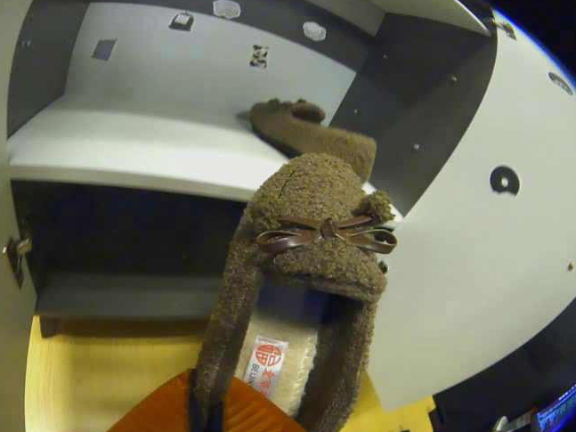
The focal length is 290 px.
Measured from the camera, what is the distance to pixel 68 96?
302 millimetres

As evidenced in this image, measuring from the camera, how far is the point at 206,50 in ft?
1.202

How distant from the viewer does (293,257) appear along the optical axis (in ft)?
0.388

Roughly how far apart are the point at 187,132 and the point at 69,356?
41.2 cm

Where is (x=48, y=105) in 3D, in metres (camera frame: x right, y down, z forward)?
(-0.289, -0.186, 0.250)

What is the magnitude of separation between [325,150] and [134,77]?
0.312m

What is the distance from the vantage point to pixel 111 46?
0.967 feet

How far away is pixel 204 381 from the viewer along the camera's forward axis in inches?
3.87

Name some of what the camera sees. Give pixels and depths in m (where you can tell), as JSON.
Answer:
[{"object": "open shoe cabinet", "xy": [133, 152], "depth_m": 0.240}, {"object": "fuzzy brown shoe", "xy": [306, 278]}]

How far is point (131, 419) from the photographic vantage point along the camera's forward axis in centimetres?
6.4

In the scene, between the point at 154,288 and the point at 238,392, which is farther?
the point at 154,288

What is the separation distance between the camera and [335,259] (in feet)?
0.388

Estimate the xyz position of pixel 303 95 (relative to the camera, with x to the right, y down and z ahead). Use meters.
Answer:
(0.043, -0.254, 0.495)

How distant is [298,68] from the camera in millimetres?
450

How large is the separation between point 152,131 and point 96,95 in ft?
0.559

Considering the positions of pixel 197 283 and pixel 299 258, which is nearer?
pixel 299 258

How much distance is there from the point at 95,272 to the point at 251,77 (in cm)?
42.9

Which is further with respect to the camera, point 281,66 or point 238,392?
point 281,66
